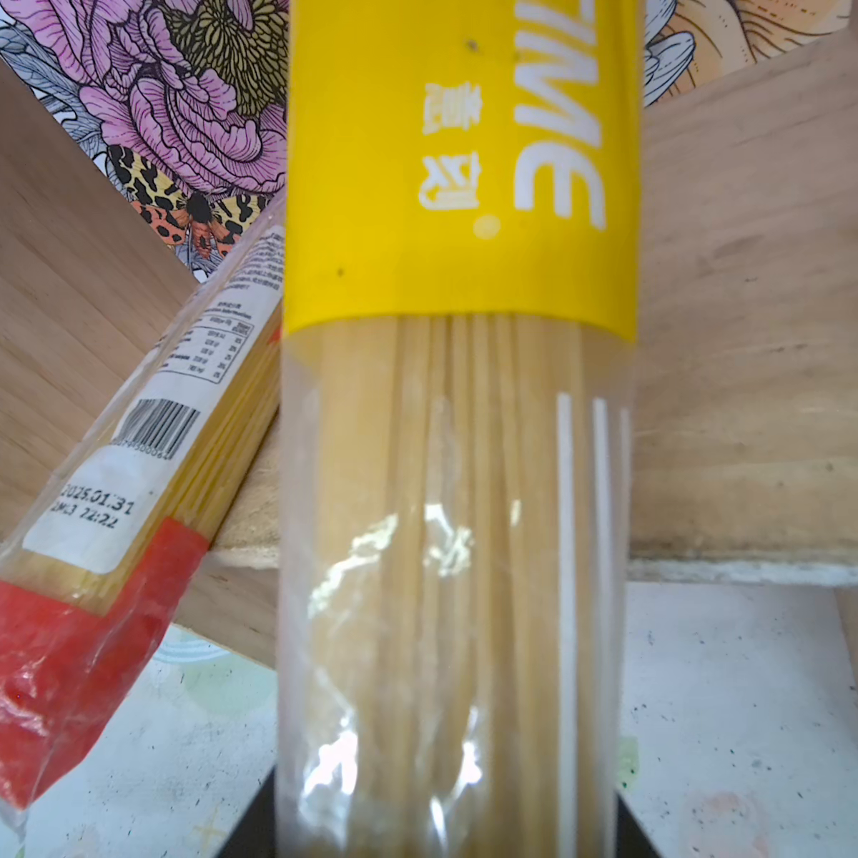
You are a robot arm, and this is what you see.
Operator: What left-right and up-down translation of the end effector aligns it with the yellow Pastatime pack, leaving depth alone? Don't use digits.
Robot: Right one centimetre; up nine centimetres.
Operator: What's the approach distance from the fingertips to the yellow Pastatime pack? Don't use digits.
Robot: Two centimetres.
